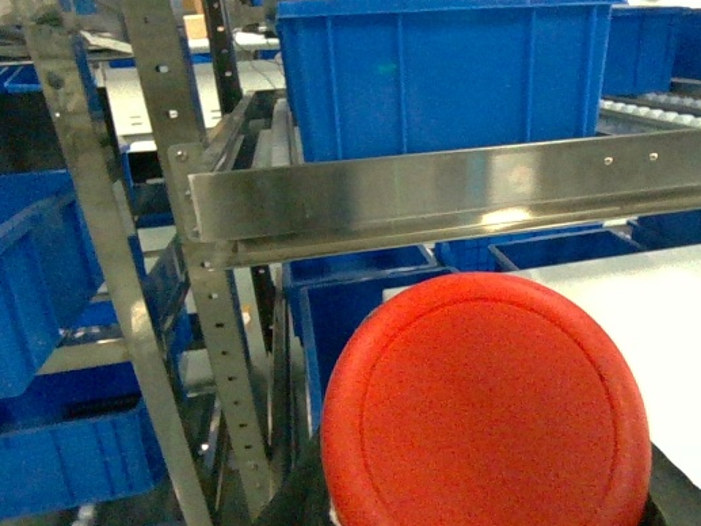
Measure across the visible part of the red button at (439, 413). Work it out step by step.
Actual span ≈ 3.9 cm
Edges: (323, 413), (646, 413)
Apparent span = 646 − 323 = 323 px
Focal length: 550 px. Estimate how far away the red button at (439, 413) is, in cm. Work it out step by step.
Distance from the camera = focal length × actual span / apparent span = 550 × 3.9 / 323 = 6.6 cm
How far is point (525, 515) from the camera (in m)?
0.063
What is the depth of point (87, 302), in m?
0.710
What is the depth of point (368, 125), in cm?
53.8
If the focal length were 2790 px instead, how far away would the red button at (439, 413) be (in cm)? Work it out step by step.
Distance from the camera = focal length × actual span / apparent span = 2790 × 3.9 / 323 = 33.7 cm
